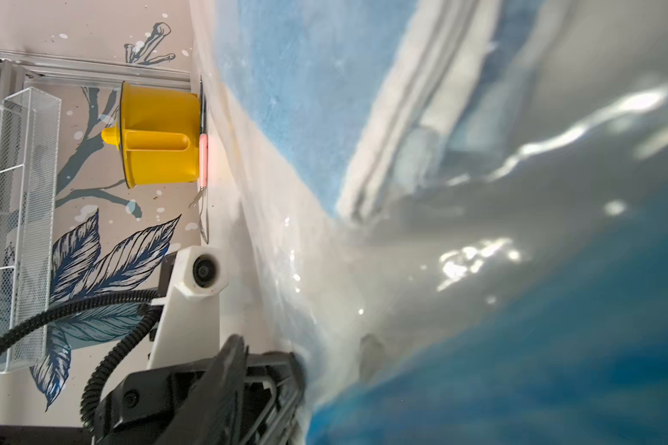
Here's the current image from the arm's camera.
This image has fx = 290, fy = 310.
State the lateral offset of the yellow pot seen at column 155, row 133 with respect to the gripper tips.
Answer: 21.8 cm to the left
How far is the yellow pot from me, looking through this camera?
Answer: 42.6 cm
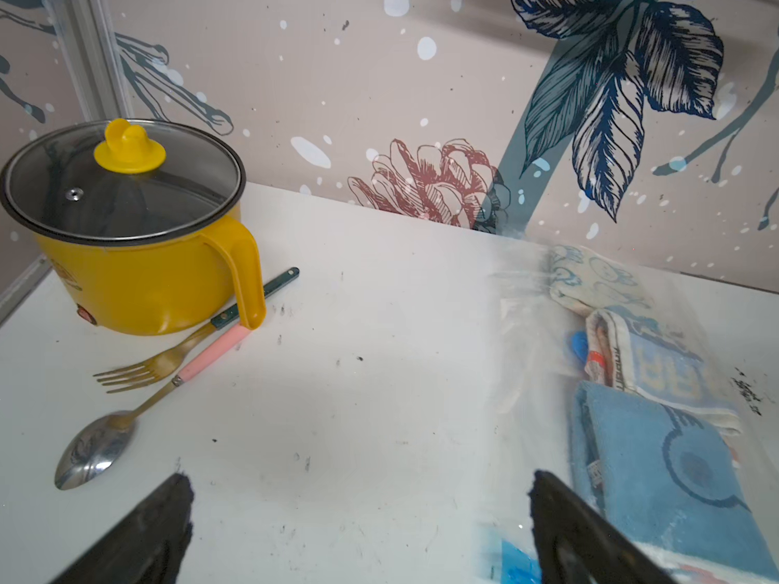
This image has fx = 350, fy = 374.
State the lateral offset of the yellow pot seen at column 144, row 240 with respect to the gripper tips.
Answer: 14.9 cm to the left
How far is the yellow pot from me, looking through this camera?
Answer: 24.2 cm
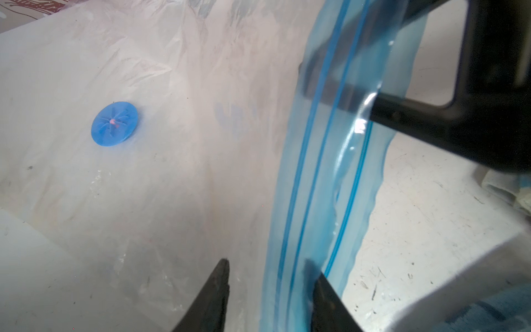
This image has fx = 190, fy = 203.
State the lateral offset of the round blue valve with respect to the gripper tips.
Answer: 17.5 cm to the left
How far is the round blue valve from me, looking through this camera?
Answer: 22.1 cm
